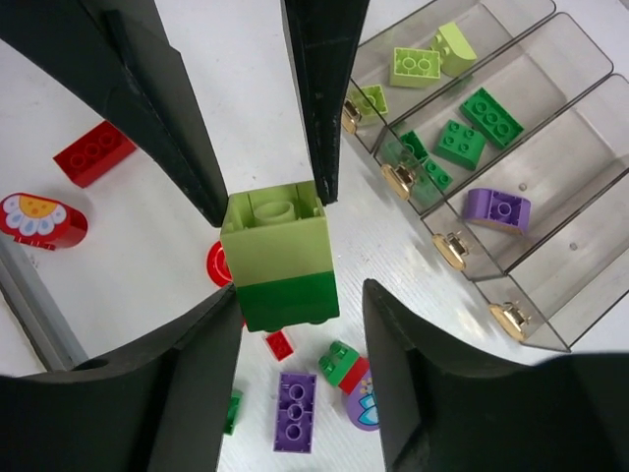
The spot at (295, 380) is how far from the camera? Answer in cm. about 33.2 cm
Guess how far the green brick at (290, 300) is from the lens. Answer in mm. about 129 mm
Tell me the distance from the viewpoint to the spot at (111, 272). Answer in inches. about 14.1 in
